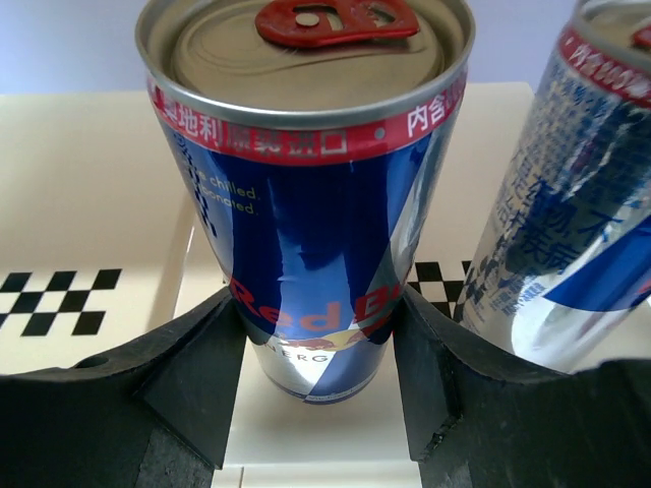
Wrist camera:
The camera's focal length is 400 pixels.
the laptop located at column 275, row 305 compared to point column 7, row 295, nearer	laptop not visible
more remote of point column 81, row 17 and point column 377, row 391	point column 81, row 17
slim silver-blue-red can (x, y)	column 310, row 193
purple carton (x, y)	no purple carton in this image
